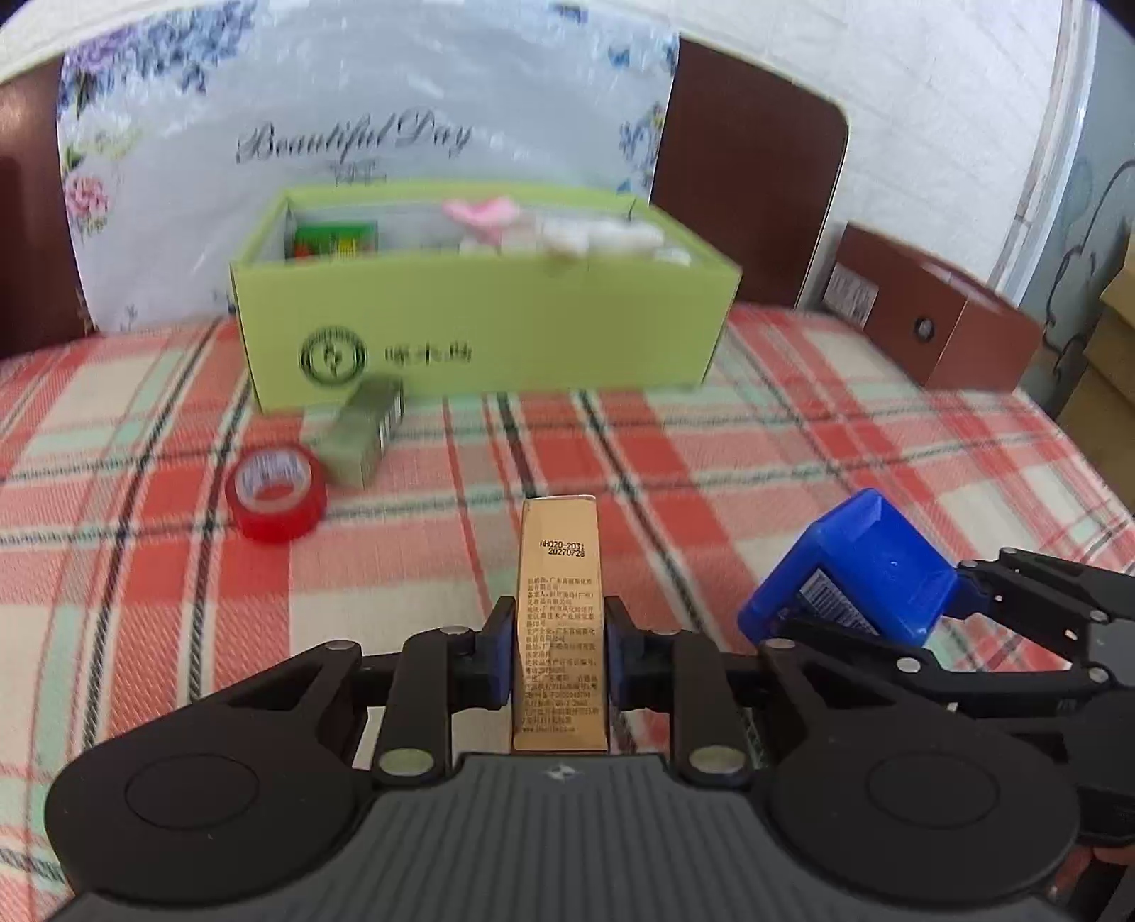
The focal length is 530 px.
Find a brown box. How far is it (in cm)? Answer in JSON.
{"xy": [561, 696], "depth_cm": 11.3}
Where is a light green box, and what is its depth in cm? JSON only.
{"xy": [451, 321], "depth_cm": 25.0}
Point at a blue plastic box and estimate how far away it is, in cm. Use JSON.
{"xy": [860, 568], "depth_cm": 14.1}
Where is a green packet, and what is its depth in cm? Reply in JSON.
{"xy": [352, 238], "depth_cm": 31.9}
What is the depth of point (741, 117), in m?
0.353
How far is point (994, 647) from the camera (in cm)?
21.7
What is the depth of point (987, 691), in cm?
8.9
